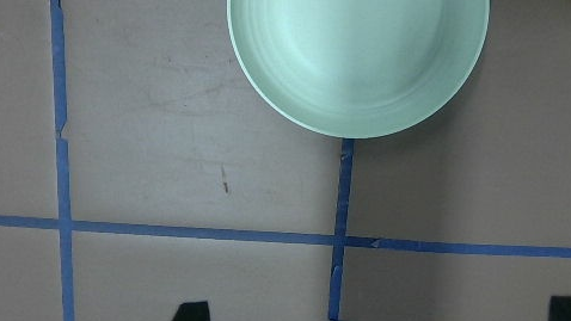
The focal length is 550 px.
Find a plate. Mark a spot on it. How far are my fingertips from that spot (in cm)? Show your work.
Where the fingertips would meet: pixel (375, 315), depth ≈ 16.0 cm
Plate: pixel (357, 7), depth ≈ 44.3 cm
Ahead = object depth − fingertip depth = 44.3 − 16.0 = 28.3 cm
Right of the fingertips ≈ 0.7 cm
Down from the fingertips ≈ -14.5 cm
Distance = √(ahead² + right² + down²) = √(28.3² + 0.7² + (-14.5)²) = 31.8 cm
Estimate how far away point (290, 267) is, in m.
0.502
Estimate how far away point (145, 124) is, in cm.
46.6
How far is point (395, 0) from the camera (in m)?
0.442
